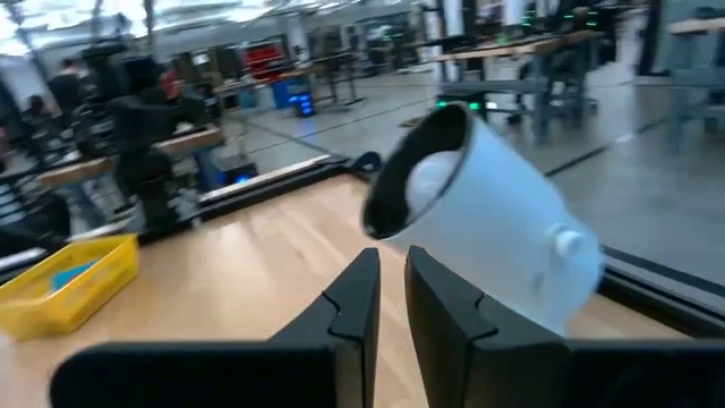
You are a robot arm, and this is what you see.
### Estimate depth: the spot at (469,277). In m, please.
~0.240 metres

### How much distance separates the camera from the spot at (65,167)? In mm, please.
~1662 millimetres

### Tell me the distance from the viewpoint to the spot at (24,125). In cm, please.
~168.8 centimetres

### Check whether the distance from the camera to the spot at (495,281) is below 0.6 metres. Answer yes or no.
yes

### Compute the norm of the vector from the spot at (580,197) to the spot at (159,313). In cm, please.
~238.2 centimetres

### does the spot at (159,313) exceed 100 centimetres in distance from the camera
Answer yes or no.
no

